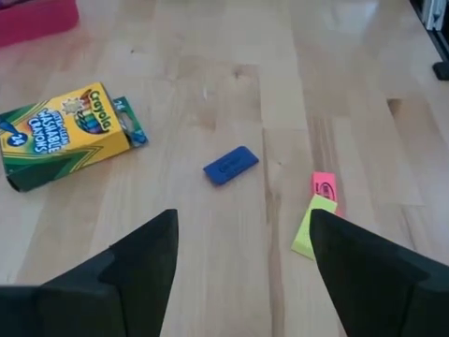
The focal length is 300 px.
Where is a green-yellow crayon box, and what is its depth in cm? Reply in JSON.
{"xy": [61, 134], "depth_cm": 26.1}
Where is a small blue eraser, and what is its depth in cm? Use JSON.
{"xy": [239, 159], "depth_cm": 27.7}
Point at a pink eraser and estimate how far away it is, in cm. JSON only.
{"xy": [323, 178], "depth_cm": 26.8}
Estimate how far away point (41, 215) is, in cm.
24.7
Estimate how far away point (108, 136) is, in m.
0.257
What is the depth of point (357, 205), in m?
0.262
